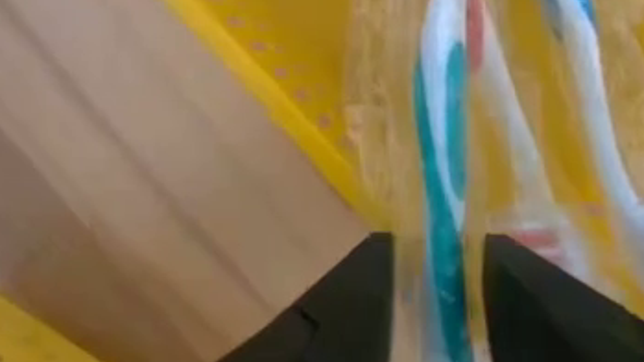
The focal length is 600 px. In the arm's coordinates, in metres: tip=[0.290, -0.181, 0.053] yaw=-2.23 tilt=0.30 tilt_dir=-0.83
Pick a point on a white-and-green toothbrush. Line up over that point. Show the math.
White-and-green toothbrush: pixel (441, 95)
Going straight down, the gripper lands at: (450, 255)
Gap right in the image ~ -0.002 m
Gap up in the image ~ 0.029 m
Image right, in the arm's axes = (cos(yaw), sin(yaw)) = (cos(-2.23), sin(-2.23)) = (-0.612, -0.790)
Image up, in the arm's axes = (-sin(yaw), cos(yaw)) = (0.790, -0.612)
Move = gap right * image right + gap up * image up = -0.002 * (-0.612, -0.790) + 0.029 * (0.790, -0.612) = (0.024, -0.016) m
Goal = tip + move = (0.290, -0.181) + (0.024, -0.016) = (0.314, -0.197) m
Length of the move = sqrt(0.024**2 + (-0.016)**2) = 0.029 m
Lined up before moving (within 0.02 m)? 0.029 >= 0.02, so no
